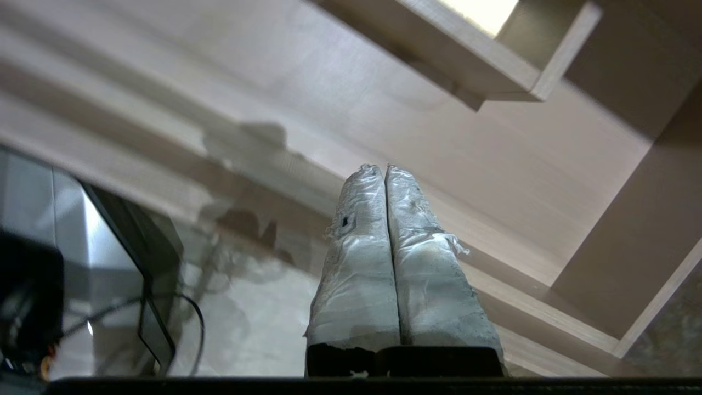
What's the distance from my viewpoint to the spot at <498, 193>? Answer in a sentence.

Looking through the camera, the spot at <498, 193> is about 17.6in away.

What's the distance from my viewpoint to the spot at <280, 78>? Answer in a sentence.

Looking through the camera, the spot at <280, 78> is about 14.8in away.

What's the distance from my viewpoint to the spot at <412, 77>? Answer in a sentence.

Looking through the camera, the spot at <412, 77> is about 15.6in away.

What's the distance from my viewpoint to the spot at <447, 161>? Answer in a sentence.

Looking through the camera, the spot at <447, 161> is about 16.8in away.

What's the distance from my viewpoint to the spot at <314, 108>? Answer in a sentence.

Looking through the camera, the spot at <314, 108> is about 15.3in away.

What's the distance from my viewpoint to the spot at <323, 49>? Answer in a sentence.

Looking through the camera, the spot at <323, 49> is about 14.8in away.

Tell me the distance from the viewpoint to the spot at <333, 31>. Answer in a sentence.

The distance from the camera to the spot at <333, 31> comes out to 14.6in.

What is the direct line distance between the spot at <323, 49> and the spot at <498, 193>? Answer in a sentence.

A string stretched from the spot at <323, 49> to the spot at <498, 193> would measure 10.7in.

